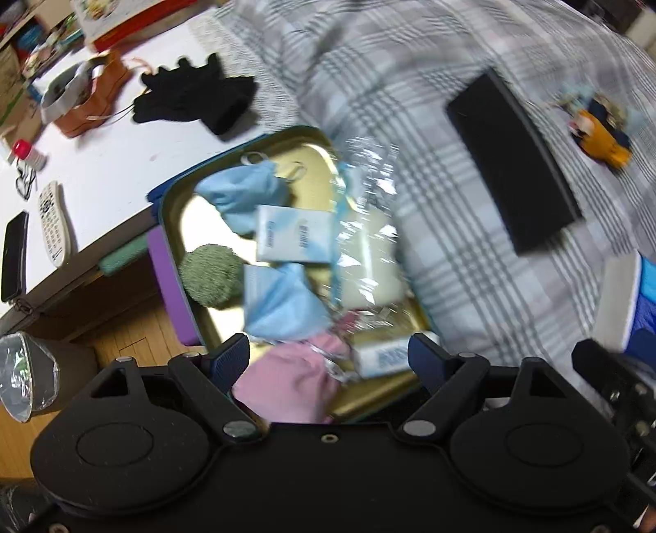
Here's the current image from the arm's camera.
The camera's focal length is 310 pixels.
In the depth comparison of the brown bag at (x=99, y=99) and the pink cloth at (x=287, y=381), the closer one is the pink cloth.
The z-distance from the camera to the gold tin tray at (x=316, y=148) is 325 millimetres.
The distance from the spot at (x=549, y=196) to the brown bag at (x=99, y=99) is 619 millimetres.
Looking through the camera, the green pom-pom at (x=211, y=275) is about 257 millimetres away.
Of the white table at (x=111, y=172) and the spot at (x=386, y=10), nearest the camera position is the spot at (x=386, y=10).
